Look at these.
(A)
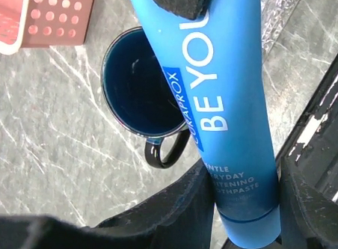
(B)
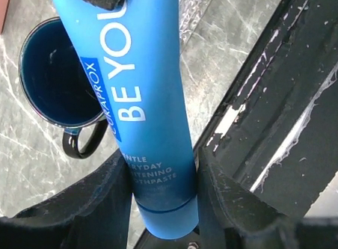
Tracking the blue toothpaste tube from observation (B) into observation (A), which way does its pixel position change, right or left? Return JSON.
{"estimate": "right"}

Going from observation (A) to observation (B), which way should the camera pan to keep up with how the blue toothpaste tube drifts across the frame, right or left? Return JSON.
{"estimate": "left"}

